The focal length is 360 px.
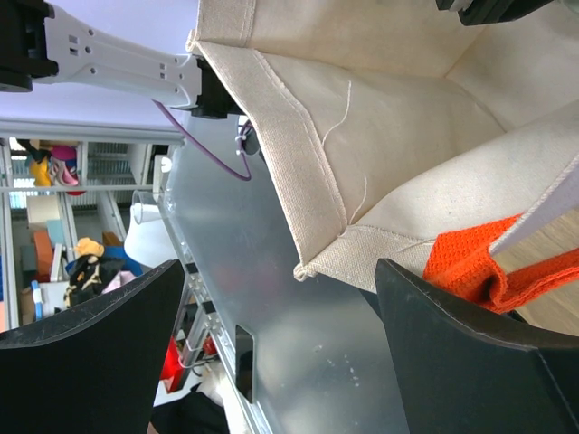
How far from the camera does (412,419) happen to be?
10.3 cm

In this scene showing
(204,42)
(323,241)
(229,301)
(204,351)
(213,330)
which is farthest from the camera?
(204,351)

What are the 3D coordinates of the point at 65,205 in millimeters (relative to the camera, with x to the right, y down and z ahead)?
(-1600, -94, 2486)

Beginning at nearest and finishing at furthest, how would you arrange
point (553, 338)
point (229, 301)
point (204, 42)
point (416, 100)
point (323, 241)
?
point (553, 338) → point (323, 241) → point (204, 42) → point (416, 100) → point (229, 301)

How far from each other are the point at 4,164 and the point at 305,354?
244.8 cm

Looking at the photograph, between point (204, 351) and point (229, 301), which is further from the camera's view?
point (204, 351)

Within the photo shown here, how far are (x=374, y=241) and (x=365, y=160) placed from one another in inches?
1.96

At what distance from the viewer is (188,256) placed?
3.035ft

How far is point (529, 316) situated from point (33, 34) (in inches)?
18.78

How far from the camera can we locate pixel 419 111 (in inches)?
9.06

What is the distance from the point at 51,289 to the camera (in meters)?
2.077

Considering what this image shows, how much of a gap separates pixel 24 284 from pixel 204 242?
2105 mm

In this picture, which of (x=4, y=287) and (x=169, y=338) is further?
(x=4, y=287)

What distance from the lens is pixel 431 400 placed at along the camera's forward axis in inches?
3.53

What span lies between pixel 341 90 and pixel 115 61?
0.265 metres

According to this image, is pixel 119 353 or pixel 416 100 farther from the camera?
pixel 416 100

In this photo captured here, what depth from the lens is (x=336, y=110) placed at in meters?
0.189

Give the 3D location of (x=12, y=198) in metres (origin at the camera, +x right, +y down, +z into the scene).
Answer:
(-1.917, -0.141, 2.403)

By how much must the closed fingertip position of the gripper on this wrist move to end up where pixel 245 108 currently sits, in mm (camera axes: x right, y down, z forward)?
(-15, -70, 15)

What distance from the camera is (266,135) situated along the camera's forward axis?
159 mm

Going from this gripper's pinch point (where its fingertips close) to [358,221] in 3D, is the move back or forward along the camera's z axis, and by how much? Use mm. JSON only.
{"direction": "forward", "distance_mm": 21}

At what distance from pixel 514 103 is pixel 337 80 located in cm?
17.7

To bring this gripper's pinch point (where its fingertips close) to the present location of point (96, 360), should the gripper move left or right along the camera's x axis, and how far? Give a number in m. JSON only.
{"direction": "left", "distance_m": 0.040}

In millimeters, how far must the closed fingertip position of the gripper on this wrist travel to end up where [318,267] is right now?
18

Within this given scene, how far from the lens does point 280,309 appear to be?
23.64 inches

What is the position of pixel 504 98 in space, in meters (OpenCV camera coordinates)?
(0.180, -0.103, 0.298)

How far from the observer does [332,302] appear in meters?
0.495
